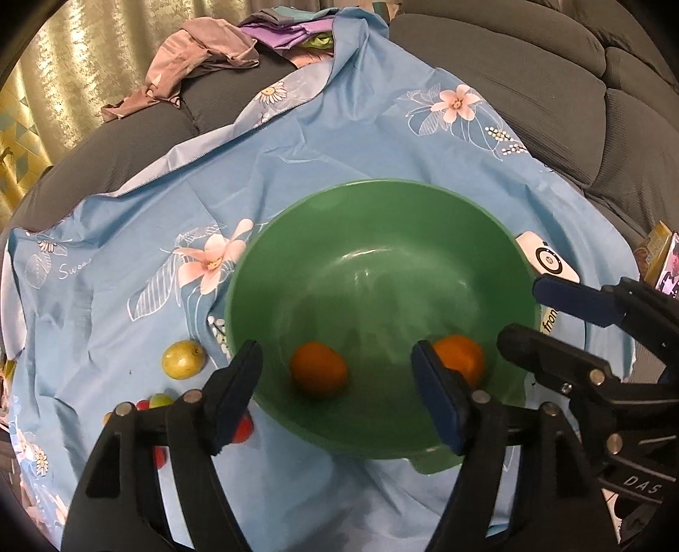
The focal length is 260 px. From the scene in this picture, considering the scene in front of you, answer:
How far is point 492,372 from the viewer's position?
0.144 meters

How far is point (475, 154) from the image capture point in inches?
15.34

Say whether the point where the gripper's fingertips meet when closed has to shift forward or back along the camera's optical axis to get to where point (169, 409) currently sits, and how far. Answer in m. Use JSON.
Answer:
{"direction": "back", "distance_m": 0.069}

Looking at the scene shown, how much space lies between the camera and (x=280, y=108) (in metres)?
0.443

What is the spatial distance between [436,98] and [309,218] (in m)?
0.484

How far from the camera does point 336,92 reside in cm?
47.2

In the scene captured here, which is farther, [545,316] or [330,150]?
[330,150]

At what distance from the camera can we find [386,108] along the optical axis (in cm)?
48.8

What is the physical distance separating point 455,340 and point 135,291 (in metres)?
0.349

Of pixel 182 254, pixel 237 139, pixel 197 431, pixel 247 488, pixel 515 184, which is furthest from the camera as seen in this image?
pixel 237 139

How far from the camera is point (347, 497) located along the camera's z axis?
11.9 cm

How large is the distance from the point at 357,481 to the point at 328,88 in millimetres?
631

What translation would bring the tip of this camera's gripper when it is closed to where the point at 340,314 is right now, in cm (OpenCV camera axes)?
(0.1, -0.3, 9.2)

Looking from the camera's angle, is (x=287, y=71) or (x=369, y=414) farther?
(x=287, y=71)

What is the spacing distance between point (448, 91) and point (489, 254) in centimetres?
47.4

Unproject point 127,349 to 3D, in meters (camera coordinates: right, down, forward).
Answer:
(-0.241, 0.082, 0.213)

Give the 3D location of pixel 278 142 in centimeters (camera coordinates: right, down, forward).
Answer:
(-10.4, -22.6, 38.7)

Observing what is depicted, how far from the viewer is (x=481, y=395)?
70 millimetres

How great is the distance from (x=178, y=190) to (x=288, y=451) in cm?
44.7

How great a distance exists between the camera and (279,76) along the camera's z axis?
1.499ft

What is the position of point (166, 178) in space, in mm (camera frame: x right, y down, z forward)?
(-340, -193, 399)

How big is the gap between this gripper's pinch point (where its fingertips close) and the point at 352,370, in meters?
0.072

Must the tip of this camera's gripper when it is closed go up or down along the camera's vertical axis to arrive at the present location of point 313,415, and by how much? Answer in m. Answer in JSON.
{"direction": "down", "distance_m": 0.054}

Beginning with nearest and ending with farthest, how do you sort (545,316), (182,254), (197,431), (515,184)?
(197,431), (545,316), (182,254), (515,184)

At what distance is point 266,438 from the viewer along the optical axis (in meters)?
0.162

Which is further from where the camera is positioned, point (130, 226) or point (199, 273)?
point (130, 226)

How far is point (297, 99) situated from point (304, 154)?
0.539 feet
